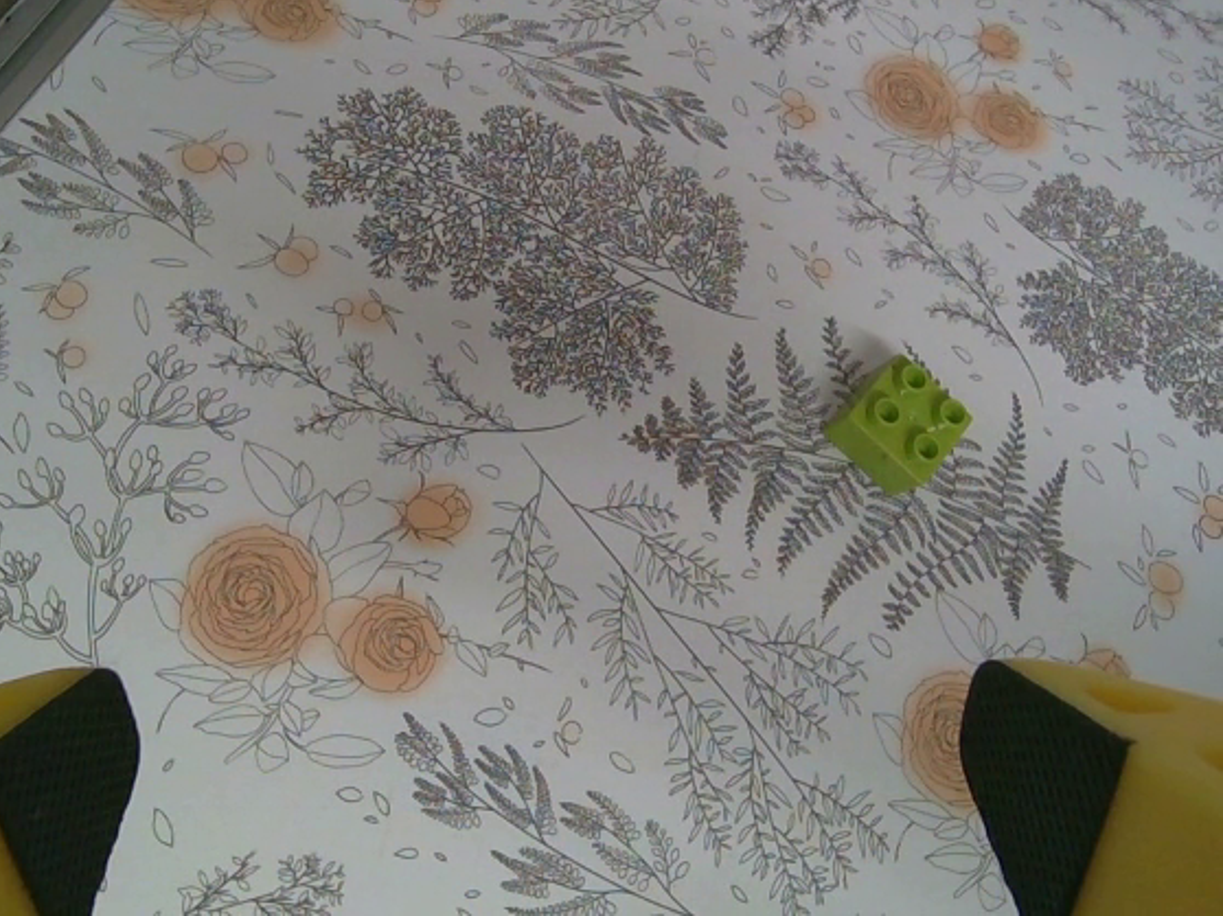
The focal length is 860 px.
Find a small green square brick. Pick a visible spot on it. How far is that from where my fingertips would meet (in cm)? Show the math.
Where the fingertips would meet: at (545, 703), depth ≈ 9.4 cm
Small green square brick: at (904, 424), depth ≈ 26.8 cm
Ahead = object depth − fingertip depth = 26.8 − 9.4 = 17.4 cm
Right of the fingertips ≈ 11.6 cm
Down from the fingertips ≈ -2.4 cm
Straight-line distance = √(ahead² + right² + down²) = √(17.4² + 11.6² + (-2.4)²) = 21.0 cm
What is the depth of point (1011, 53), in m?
0.355
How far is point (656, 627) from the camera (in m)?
0.255
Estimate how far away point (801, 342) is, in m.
0.294
